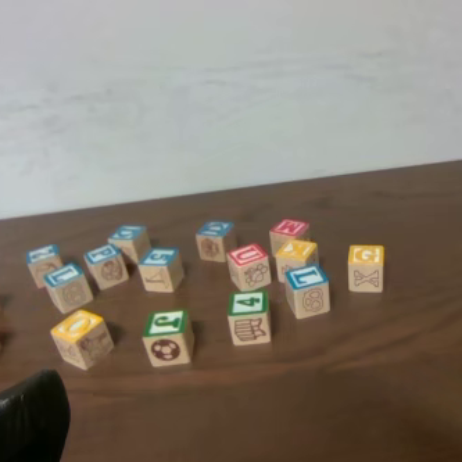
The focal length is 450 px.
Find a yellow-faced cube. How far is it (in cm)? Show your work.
Position in the image: (365, 254)
Opposite edges: (366, 246), (366, 292)
Apparent span = 292 - 246 = 46 px
True span ≈ 4.0 cm
Distance from the camera = focal length * true span / apparent span = 450 * 4.0 / 46 = 39.1 cm
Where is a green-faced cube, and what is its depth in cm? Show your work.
Position in the image: (168, 337)
Opposite edges: (165, 313), (171, 365)
Apparent span = sqrt((171 - 165)^2 + (365 - 313)^2) = 52 px
True span ≈ 4.0 cm
Distance from the camera = focal length * true span / apparent span = 450 * 4.0 / 52 = 34.6 cm
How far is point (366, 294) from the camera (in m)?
0.397
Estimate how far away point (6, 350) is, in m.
0.377
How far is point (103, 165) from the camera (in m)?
0.591
